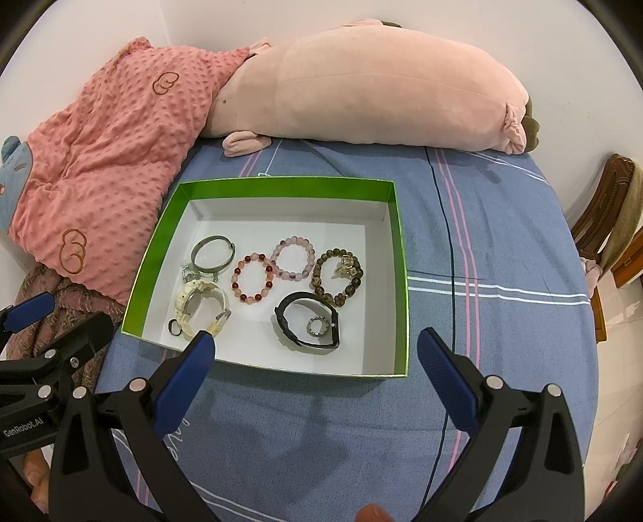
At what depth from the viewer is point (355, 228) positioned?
31.7cm

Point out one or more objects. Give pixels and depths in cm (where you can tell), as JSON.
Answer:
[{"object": "small silver ring", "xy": [318, 325]}, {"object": "blue striped bedsheet", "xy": [494, 321], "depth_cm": 24.6}, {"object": "green-walled box", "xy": [395, 257], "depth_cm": 24.2}, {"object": "small dark ring", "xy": [175, 327]}]

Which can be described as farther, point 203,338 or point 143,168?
point 143,168

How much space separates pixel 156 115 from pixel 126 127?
0.058 metres

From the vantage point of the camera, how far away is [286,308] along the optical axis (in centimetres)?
27.1

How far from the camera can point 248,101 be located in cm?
35.9

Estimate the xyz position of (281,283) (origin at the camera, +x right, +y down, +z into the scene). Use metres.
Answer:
(-0.042, 0.024, 0.286)

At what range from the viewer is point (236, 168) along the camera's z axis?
0.396 m

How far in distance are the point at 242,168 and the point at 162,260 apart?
217mm

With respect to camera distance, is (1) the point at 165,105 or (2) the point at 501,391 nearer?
(2) the point at 501,391

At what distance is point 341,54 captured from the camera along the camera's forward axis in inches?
11.59

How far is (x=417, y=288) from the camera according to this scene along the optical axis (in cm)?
27.6

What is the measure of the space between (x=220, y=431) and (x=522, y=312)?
39.9 centimetres

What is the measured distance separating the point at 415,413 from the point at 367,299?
5.51 inches

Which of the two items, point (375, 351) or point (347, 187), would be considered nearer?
point (375, 351)

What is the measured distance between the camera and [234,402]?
0.223m

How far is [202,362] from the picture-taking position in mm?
88

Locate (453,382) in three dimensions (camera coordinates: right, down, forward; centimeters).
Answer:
(4.6, 4.1, 6.8)
